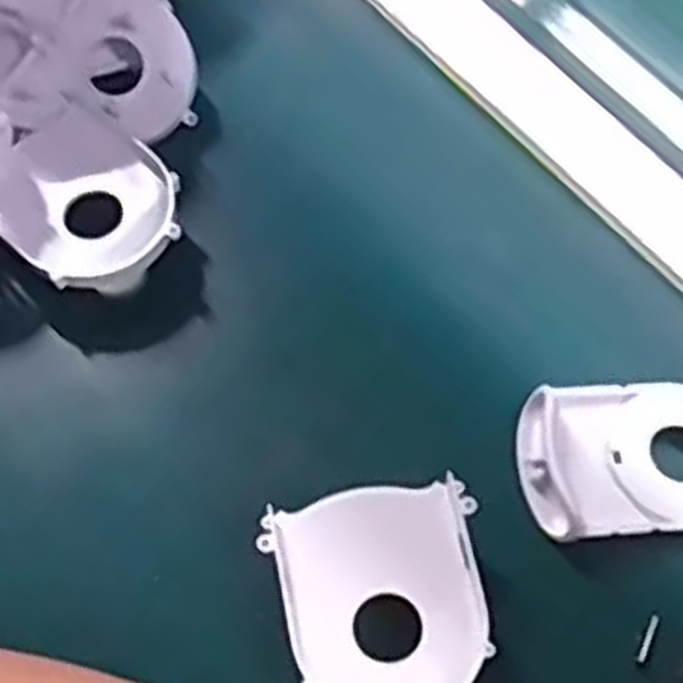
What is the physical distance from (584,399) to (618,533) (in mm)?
52

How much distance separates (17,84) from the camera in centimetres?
42.7

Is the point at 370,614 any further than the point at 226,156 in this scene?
No

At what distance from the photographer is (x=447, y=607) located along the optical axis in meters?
0.344

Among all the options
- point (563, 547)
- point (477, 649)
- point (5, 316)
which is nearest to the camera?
point (477, 649)

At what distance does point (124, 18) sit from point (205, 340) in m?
0.138

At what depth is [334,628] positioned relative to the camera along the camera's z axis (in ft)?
1.108

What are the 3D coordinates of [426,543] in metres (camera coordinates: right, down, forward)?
(0.030, 0.070, 0.354)

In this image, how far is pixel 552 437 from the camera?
1.244 ft

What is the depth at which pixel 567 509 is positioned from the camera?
37.0cm

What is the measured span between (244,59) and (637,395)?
22.7 cm

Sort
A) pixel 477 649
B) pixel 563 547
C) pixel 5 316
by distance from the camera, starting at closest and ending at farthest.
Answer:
pixel 477 649 → pixel 563 547 → pixel 5 316

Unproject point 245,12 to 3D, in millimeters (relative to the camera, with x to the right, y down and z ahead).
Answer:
(-44, -149, 476)

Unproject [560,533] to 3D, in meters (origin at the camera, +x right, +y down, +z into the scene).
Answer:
(0.080, 0.070, 0.369)

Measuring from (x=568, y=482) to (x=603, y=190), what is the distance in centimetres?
17.3

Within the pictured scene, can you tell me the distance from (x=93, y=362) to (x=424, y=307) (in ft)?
0.444

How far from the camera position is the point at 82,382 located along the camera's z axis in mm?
403

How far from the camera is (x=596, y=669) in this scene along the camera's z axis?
0.354m

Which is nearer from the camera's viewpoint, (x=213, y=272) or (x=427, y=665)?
(x=427, y=665)

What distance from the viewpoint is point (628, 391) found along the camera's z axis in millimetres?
392

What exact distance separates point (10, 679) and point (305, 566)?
0.100 meters

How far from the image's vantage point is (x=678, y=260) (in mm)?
467

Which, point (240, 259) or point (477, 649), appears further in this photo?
point (240, 259)
